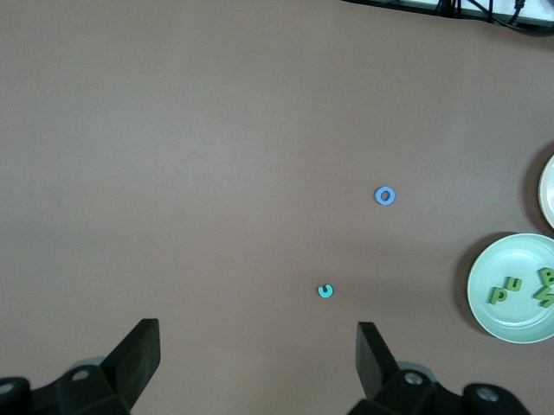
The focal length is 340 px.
- Say whether the surface at column 28, row 350 is located less than 100 centimeters from the camera that shot this. True or false?
- true
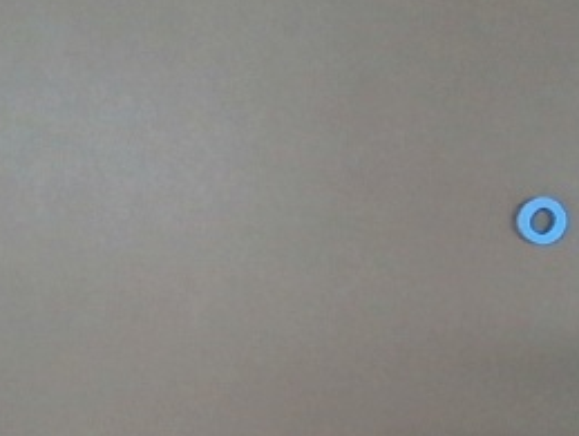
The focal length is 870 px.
- Say whether the surface at column 524, row 336 is located less than 90 centimeters from the camera that shot this. True or false?
- true
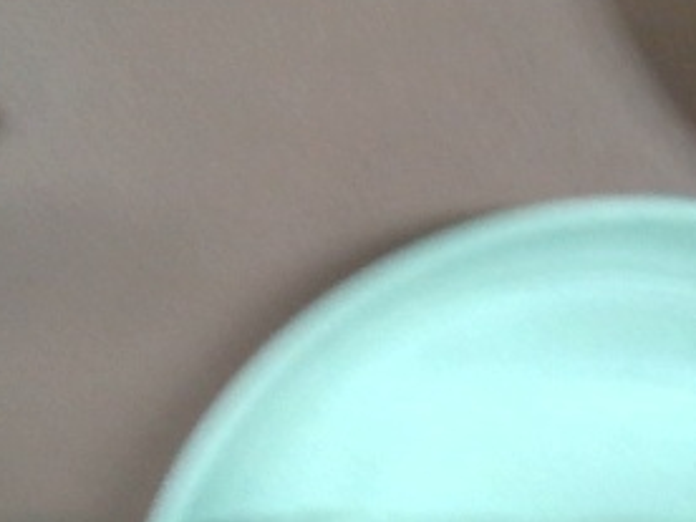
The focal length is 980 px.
- Say whether the surface at column 556, row 341 is located less than 11 centimeters from the camera that shot this. True or false?
- false
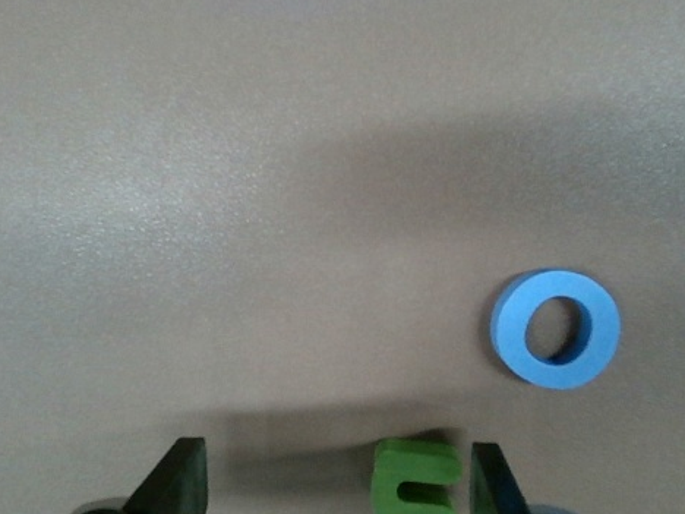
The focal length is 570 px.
- Say whether the surface at column 87, row 409 is located less than 30 centimeters from the camera that shot this. True or false?
- true
